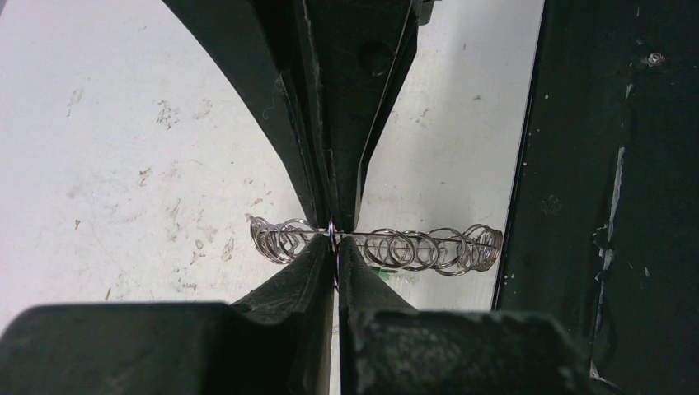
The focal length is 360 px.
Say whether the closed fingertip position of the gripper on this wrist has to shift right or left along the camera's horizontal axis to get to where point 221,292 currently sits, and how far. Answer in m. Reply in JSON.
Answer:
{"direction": "left", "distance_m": 0.108}

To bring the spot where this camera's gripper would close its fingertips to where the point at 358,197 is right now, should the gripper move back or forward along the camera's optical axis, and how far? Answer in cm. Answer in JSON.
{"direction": "back", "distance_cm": 2.1}

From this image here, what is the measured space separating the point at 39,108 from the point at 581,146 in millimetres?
591

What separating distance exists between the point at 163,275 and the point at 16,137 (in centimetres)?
30.0

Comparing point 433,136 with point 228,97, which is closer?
point 433,136

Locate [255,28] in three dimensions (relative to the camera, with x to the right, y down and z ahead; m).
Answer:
(-0.020, -0.038, 0.077)

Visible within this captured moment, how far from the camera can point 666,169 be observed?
0.797ft

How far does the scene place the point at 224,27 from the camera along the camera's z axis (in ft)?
0.256

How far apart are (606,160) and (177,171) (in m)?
0.374

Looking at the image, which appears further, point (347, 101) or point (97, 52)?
point (97, 52)

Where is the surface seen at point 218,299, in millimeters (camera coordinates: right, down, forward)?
(-115, 87, 317)

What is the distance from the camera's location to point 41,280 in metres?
0.380

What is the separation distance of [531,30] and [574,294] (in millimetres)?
211

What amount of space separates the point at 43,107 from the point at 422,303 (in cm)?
50.5

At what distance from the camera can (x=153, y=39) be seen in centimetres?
41.1

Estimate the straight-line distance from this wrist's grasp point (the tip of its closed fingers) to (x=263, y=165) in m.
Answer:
0.205

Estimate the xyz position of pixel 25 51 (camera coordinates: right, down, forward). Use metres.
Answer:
(-0.430, -0.201, 0.472)

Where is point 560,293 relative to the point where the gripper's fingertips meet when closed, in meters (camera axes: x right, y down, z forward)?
(0.153, 0.047, 0.097)

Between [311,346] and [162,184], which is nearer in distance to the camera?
[311,346]

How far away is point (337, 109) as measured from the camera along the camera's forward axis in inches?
3.72

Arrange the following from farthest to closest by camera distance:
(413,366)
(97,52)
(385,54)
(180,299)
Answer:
(97,52) → (180,299) → (385,54) → (413,366)

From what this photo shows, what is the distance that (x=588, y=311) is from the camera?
9.39 inches

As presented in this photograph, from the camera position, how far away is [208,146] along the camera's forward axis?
14.01 inches

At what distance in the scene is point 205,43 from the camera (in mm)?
82

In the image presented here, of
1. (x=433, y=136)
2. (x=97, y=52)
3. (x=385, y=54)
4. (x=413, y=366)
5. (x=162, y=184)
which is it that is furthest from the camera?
(x=97, y=52)

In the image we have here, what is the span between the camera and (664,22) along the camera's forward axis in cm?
26.3

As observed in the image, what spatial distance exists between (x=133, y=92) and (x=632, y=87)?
18.78 inches
